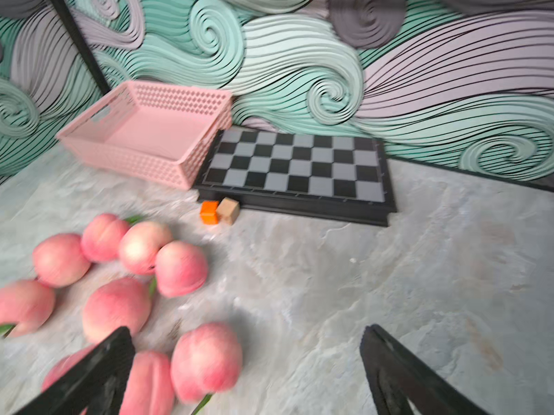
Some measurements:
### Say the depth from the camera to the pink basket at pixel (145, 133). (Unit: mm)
615 mm

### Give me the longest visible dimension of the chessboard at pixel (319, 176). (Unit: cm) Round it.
35 cm

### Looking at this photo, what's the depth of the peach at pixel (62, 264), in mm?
355 mm

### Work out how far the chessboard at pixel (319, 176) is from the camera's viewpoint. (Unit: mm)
429 mm

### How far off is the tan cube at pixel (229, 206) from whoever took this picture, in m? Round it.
0.42 m

